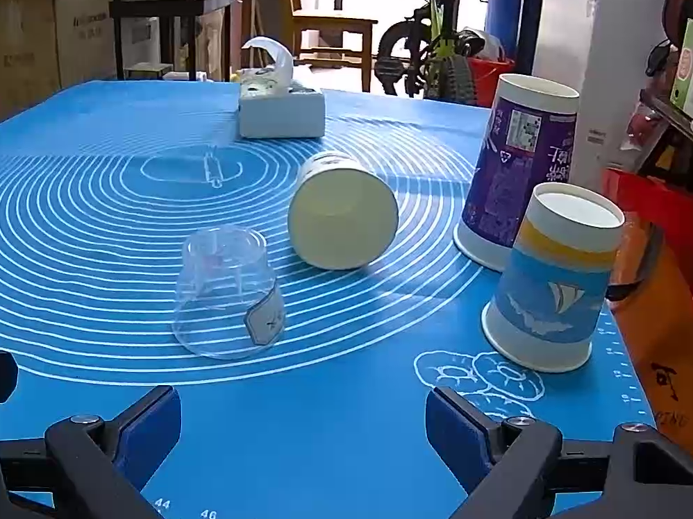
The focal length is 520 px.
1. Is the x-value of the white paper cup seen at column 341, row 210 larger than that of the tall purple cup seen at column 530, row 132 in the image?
no
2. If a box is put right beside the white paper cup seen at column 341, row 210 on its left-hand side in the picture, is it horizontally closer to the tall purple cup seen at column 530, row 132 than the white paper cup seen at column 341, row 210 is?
no
